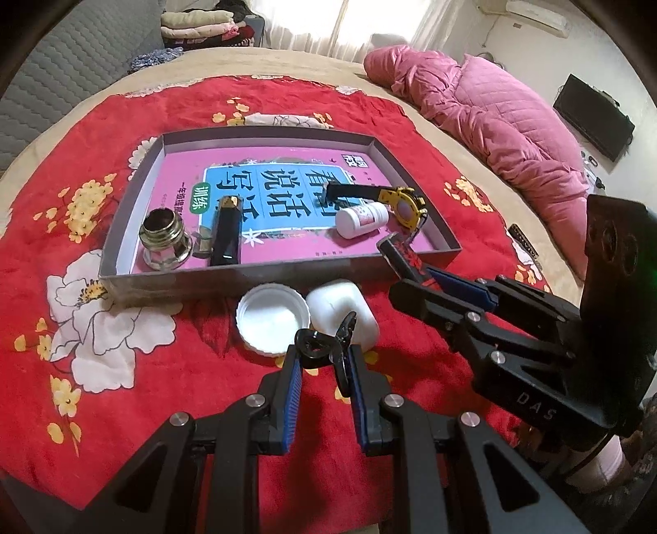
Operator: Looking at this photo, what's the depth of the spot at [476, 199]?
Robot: 14.6 inches
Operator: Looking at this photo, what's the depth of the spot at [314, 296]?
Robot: 7.0 inches
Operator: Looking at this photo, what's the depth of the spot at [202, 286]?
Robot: 6.1 inches
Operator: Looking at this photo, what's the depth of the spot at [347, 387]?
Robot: 4.1 inches
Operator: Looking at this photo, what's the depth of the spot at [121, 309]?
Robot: 5.5 inches
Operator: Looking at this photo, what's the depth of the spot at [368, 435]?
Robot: 2.7 inches
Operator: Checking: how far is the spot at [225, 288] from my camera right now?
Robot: 6.5 inches
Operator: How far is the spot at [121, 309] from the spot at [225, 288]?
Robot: 3.4 inches
